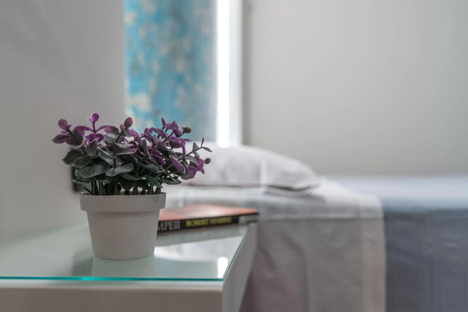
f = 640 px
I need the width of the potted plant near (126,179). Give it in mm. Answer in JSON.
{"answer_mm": 188}
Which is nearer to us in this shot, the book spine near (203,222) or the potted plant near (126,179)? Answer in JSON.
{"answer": "potted plant"}
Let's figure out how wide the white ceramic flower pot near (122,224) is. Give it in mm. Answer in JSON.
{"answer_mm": 91}
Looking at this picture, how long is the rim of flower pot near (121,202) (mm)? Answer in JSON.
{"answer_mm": 113}
